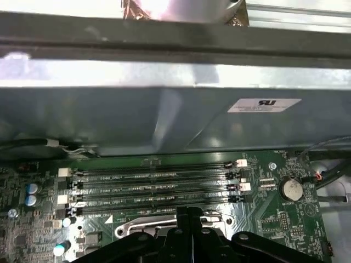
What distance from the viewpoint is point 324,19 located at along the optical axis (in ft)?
1.01

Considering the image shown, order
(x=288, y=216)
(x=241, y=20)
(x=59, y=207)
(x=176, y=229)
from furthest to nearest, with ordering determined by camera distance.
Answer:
(x=241, y=20), (x=288, y=216), (x=59, y=207), (x=176, y=229)

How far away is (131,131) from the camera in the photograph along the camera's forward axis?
13.4 centimetres

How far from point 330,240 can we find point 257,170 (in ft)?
0.35

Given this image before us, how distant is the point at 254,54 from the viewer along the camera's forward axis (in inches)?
2.37

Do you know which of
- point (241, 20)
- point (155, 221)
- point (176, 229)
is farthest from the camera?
point (241, 20)

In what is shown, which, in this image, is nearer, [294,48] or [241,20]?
[294,48]

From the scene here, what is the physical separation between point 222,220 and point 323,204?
0.410ft

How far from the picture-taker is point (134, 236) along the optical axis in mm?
110

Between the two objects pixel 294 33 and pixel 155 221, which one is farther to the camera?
pixel 155 221

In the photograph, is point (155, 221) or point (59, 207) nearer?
point (59, 207)

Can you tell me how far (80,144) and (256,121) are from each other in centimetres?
12.5

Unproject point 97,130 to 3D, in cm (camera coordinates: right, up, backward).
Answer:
(-4.5, 0.2, -12.8)

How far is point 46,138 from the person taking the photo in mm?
139

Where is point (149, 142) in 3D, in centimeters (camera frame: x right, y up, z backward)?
(-1.9, -0.7, -16.6)

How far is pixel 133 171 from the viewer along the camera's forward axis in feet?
0.62

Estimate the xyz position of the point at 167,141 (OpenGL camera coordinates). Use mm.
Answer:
(-5, -5, -153)

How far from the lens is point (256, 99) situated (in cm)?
9.5

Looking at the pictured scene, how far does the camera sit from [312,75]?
62mm

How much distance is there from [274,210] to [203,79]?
0.625 ft

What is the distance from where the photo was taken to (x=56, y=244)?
0.17 metres

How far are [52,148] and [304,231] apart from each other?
0.751ft

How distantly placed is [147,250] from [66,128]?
3.06 inches
